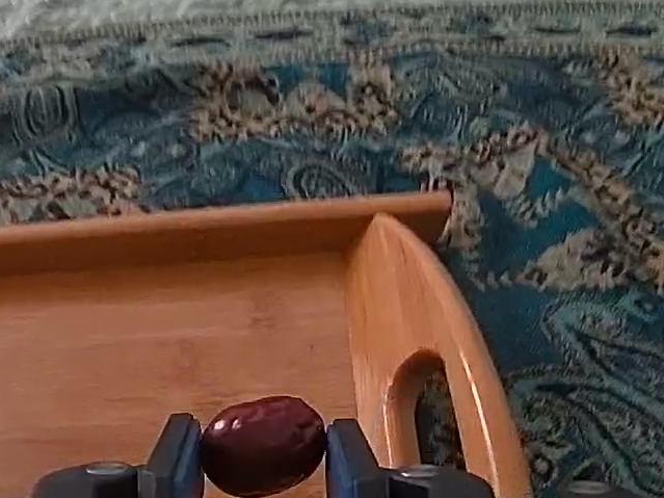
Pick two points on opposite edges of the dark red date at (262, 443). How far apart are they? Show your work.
True size ≈ 1.6 cm
Edges: (253, 400), (273, 493)
Size in pixels = sqrt((273 - 253)^2 + (493 - 400)^2) = 95 px
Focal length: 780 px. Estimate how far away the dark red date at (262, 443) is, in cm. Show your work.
Distance from the camera = focal length * true size / size in pixels = 780 * 1.6 / 95 = 13.1 cm
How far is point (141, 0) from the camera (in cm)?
58.1
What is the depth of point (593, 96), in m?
0.390
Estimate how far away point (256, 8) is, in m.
0.519
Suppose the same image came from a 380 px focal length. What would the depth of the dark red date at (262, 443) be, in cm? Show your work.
Distance from the camera = focal length * true size / size in pixels = 380 * 1.6 / 95 = 6.4 cm
